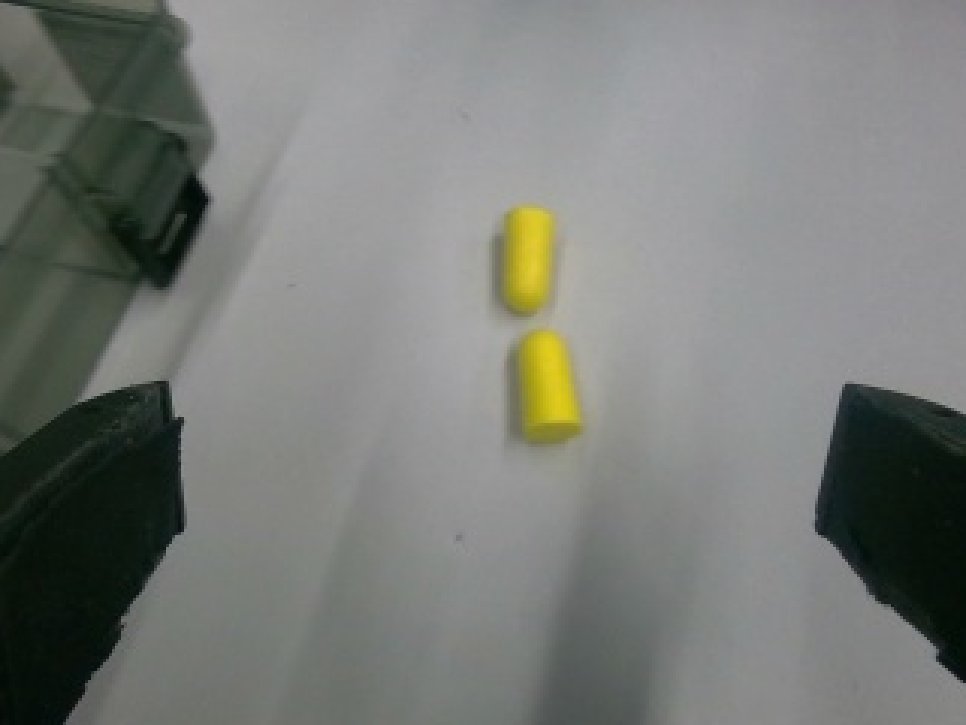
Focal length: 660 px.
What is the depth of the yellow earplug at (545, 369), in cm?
14.7
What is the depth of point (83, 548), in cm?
6.6
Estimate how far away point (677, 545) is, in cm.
13.8
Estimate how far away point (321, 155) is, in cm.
18.1
